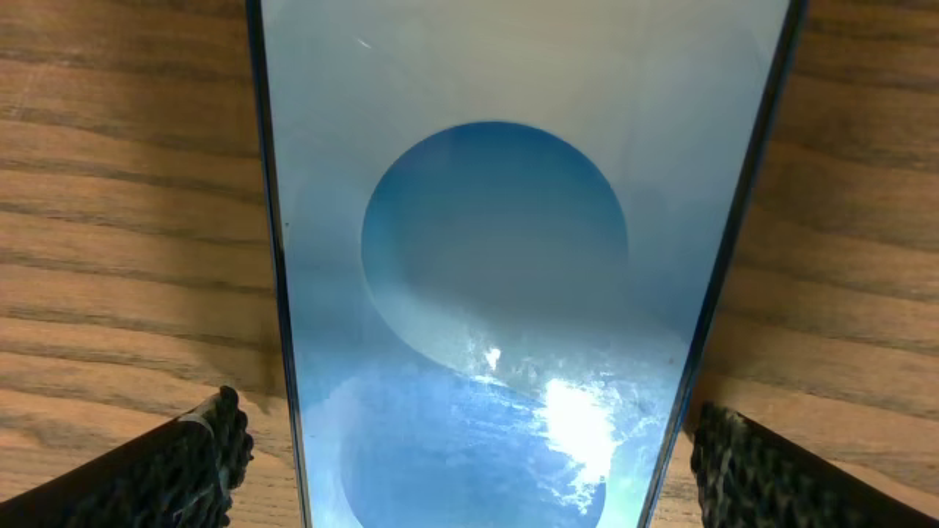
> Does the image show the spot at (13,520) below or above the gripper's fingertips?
below
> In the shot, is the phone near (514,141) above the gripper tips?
yes
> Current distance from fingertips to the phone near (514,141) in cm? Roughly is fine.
around 6cm
